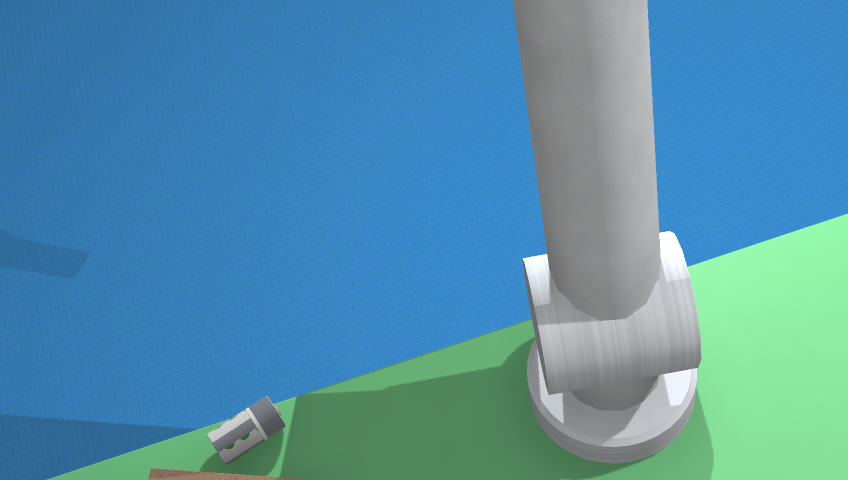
From the lens, the spot at pixel 581,38 is about 24.6 inches away.
Measured from the camera, the battery seen at 246,430 is 35.0 inches away.
As for the spot at pixel 741,321 and the spot at pixel 578,371, the farther away is the spot at pixel 741,321.
